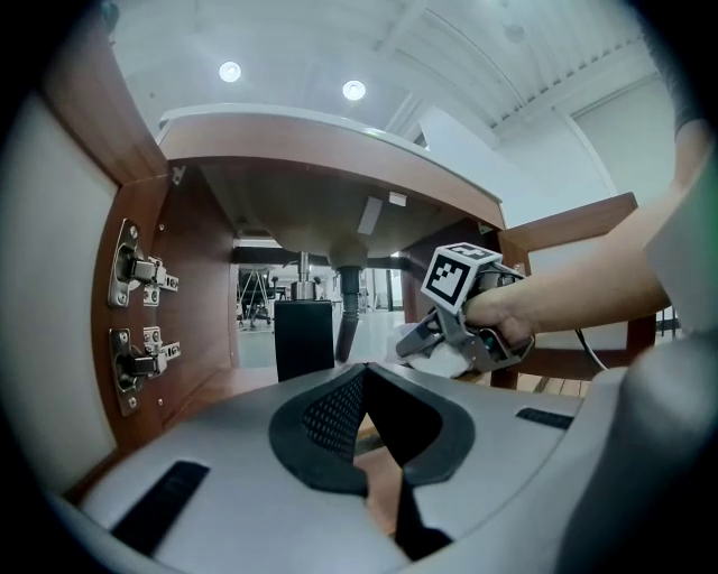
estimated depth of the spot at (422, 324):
21.7 cm
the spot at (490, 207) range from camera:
27.3 cm
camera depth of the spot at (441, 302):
19.1 cm
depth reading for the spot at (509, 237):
26.2 cm
